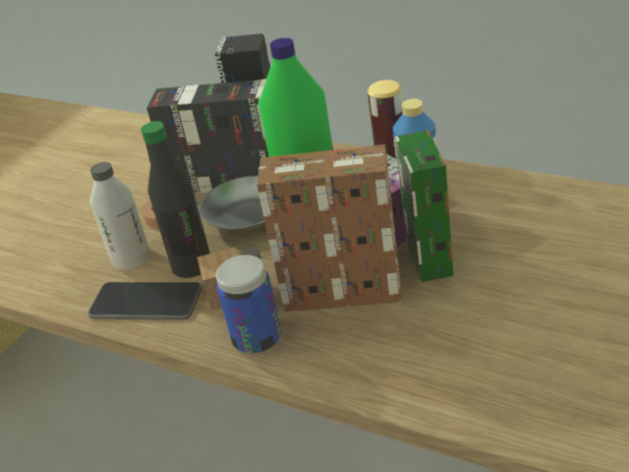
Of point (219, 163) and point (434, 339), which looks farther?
point (219, 163)

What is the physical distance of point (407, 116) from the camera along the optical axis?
1.324 m

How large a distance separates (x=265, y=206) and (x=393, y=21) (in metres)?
2.436

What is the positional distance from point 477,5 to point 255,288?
2573mm

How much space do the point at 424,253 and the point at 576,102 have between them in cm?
171.5

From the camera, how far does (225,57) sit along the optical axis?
4.504 feet

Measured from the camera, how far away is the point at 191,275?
1273mm

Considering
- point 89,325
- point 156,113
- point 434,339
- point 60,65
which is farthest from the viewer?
point 60,65

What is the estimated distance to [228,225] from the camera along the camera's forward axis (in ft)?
4.457

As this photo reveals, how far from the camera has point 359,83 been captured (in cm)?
300.2

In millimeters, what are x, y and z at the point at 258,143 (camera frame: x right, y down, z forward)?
(-86, -144, 1381)

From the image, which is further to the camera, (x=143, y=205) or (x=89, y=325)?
(x=143, y=205)

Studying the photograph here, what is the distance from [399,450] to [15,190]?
86.7 cm

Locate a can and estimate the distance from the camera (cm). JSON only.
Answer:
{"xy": [384, 112], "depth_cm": 136.2}

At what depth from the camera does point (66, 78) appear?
11.097 ft

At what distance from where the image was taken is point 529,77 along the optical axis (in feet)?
9.397

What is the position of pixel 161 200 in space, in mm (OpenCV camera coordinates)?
(-205, -48, 1196)

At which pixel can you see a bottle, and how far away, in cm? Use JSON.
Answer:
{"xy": [118, 218], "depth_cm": 126.1}

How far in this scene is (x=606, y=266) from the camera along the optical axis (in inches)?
45.84
